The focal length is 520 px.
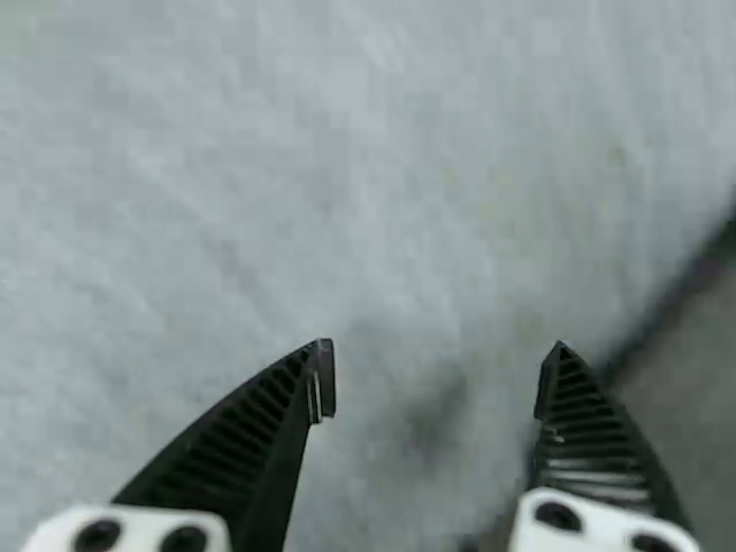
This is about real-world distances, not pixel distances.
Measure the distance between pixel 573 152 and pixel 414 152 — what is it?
0.041 metres

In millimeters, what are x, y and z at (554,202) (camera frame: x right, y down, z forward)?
(51, -17, 134)

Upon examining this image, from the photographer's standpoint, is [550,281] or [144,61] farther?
[550,281]

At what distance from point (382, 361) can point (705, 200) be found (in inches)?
3.78

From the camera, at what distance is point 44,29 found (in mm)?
105

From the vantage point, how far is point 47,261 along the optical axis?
11.8 centimetres

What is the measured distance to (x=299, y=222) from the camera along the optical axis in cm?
12.4

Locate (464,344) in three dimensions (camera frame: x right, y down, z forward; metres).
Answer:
(0.029, 0.020, 0.140)

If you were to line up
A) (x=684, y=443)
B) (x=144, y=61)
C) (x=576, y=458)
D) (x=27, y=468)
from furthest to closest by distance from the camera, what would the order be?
1. (x=684, y=443)
2. (x=27, y=468)
3. (x=144, y=61)
4. (x=576, y=458)

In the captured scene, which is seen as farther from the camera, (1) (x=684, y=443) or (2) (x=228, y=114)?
(1) (x=684, y=443)

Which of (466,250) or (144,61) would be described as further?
(466,250)

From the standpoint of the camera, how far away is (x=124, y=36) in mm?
109

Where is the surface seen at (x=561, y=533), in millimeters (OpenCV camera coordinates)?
(28, 35, 71)

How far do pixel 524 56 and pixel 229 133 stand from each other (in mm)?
71

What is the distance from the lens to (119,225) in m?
0.118

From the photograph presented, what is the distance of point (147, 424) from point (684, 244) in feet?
0.490

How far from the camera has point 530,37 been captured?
122 mm

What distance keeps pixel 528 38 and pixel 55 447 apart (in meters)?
0.151

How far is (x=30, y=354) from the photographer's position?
123mm

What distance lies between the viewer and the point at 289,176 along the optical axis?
4.74 inches

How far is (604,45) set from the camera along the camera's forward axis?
0.410ft

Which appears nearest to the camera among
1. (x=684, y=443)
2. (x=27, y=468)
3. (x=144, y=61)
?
(x=144, y=61)

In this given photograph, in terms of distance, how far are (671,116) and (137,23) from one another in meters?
0.127
